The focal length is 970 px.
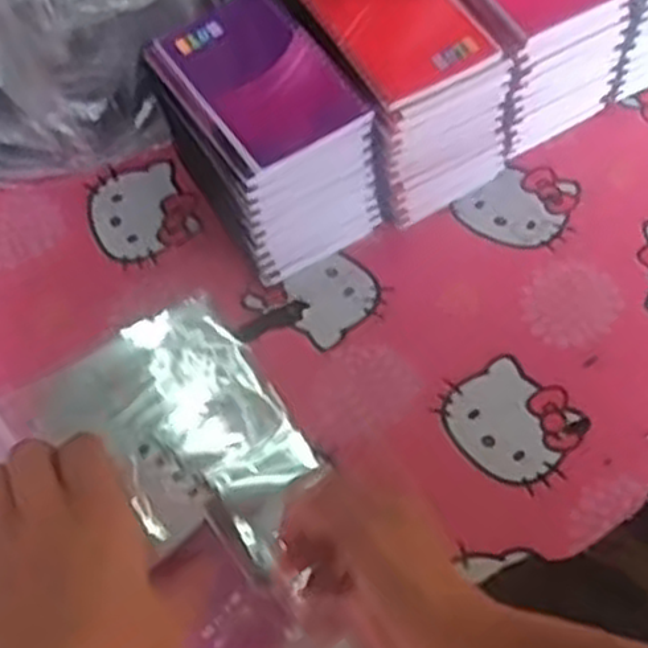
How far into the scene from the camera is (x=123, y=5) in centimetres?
56.7

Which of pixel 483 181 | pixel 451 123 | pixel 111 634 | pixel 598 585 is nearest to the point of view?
pixel 111 634

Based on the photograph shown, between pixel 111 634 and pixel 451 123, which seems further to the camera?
pixel 451 123

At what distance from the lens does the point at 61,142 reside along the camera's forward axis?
66.9 centimetres

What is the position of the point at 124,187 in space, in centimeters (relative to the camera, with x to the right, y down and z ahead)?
(-14.3, -9.9, 71.4)

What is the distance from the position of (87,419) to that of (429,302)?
0.233 metres

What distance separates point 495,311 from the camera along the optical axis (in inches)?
25.00

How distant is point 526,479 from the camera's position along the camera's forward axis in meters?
0.579

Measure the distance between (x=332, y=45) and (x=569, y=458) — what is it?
29.5cm

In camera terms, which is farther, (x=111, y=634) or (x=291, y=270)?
(x=291, y=270)

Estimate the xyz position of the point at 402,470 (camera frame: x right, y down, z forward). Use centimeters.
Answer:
(4.8, 8.9, 58.6)

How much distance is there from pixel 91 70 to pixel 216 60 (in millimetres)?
106

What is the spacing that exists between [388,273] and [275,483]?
0.167m

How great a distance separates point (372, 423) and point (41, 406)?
0.707ft

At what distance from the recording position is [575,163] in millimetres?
688

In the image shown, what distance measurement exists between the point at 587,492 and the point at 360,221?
0.235 m

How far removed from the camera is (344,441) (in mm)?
599

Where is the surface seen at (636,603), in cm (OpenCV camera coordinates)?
(17.9, 16.0, 54.0)

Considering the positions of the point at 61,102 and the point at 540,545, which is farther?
the point at 61,102

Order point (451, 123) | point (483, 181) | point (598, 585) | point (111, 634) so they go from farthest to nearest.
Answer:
point (483, 181), point (451, 123), point (598, 585), point (111, 634)

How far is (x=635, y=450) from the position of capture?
57.7 centimetres

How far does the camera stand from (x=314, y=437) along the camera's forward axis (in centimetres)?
60.4

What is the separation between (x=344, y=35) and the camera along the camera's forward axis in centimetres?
60.9
